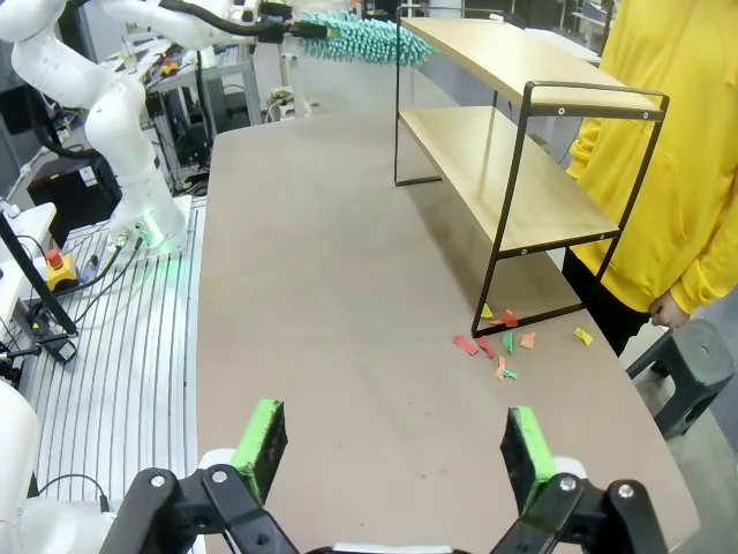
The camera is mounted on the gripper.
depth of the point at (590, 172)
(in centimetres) 73.0
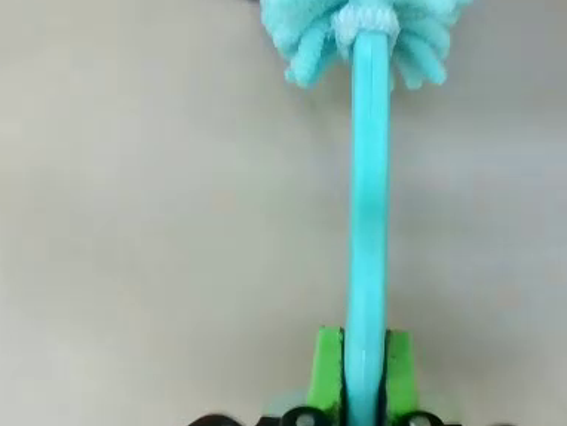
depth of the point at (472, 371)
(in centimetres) 24.4
